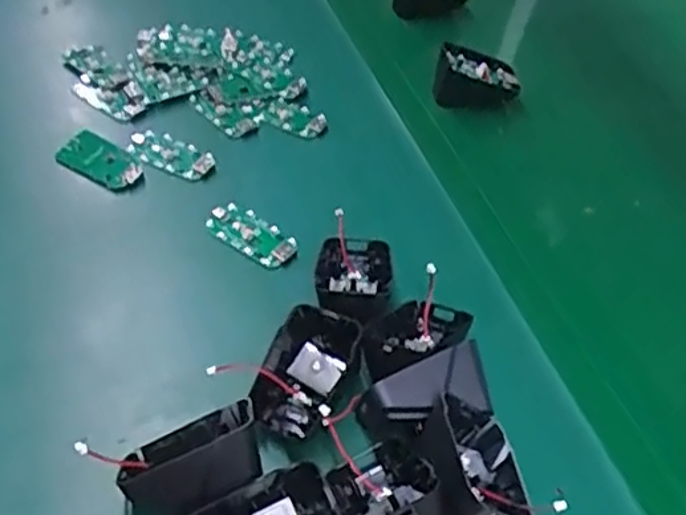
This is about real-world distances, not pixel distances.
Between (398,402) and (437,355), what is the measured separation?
3.3 centimetres

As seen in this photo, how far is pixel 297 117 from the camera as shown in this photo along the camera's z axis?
613mm

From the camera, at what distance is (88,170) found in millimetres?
561

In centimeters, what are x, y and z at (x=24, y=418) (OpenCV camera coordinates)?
(-16.3, 8.2, 39.8)

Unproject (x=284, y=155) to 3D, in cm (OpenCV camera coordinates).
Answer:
(-4.4, -7.6, 58.7)

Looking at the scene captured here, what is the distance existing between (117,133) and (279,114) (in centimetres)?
12.4

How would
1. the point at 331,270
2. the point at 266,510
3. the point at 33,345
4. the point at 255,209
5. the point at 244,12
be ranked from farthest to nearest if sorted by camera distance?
the point at 244,12 → the point at 255,209 → the point at 331,270 → the point at 33,345 → the point at 266,510

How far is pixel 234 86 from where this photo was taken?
63.4cm

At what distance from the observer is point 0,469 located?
0.383 m

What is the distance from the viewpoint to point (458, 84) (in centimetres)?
65.8

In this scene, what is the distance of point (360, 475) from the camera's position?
40.0 centimetres

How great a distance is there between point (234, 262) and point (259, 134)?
0.436ft

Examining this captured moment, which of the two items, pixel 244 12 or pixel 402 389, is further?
pixel 244 12

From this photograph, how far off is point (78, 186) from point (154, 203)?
0.057 m

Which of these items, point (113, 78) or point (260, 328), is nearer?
point (260, 328)

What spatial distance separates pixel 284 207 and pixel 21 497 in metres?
0.253

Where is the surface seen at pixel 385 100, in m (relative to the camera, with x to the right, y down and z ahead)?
(0.034, -0.128, 0.639)

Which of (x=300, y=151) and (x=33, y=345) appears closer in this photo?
(x=33, y=345)

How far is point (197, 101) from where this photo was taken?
0.621 metres

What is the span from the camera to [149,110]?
0.616m

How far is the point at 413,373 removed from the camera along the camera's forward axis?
1.326 feet

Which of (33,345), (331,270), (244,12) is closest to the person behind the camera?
(33,345)

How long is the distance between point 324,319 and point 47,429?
152 millimetres
